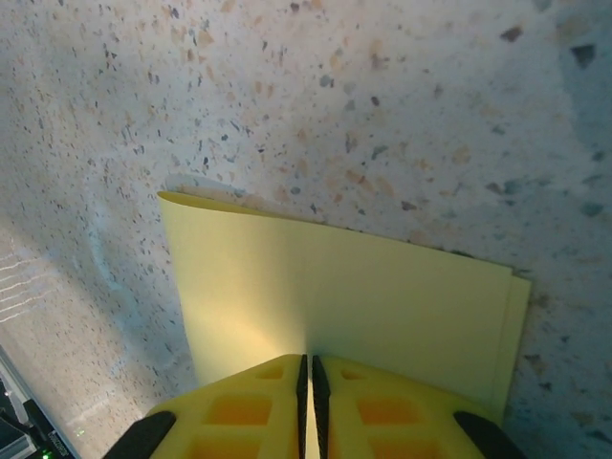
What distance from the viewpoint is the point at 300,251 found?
84mm

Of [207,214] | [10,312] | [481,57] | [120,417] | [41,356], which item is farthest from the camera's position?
[10,312]

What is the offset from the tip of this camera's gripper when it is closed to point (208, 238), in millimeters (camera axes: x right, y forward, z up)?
(-28, 10, 33)

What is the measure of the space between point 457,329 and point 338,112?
44 millimetres

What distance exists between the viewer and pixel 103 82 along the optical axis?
0.376ft

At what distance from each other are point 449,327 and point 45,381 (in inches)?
17.42

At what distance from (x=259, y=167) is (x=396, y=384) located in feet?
0.174

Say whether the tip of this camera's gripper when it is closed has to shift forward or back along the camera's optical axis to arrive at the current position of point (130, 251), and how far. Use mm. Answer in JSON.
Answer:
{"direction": "forward", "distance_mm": 49}

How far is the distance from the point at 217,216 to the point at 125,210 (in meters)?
0.055

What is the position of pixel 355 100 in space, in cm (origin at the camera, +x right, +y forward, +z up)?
(0.8, 6.4, 2.3)

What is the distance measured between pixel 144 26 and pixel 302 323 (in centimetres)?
8.4

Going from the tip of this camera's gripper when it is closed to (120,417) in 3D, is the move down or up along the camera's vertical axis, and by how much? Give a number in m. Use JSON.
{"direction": "down", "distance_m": 0.081}

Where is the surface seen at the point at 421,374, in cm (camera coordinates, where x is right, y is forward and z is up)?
(2.3, 7.4, -2.8)

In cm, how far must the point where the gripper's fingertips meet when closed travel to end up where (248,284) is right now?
2.8

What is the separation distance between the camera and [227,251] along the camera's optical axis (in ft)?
0.329

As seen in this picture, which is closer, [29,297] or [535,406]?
[535,406]

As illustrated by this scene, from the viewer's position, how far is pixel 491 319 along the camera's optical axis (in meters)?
0.061

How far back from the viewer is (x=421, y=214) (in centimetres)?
6.3

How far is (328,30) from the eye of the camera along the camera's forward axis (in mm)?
62

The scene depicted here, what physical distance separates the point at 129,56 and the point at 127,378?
163 millimetres

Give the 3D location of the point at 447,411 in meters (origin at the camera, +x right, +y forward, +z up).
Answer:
(0.023, 0.062, -0.030)

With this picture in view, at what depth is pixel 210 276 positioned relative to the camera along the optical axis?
110mm

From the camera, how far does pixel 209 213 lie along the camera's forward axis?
98mm

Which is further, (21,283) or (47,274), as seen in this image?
(21,283)

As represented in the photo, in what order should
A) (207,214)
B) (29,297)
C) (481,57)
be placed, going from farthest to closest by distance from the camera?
(29,297), (207,214), (481,57)

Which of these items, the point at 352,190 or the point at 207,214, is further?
the point at 207,214

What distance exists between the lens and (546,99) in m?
0.047
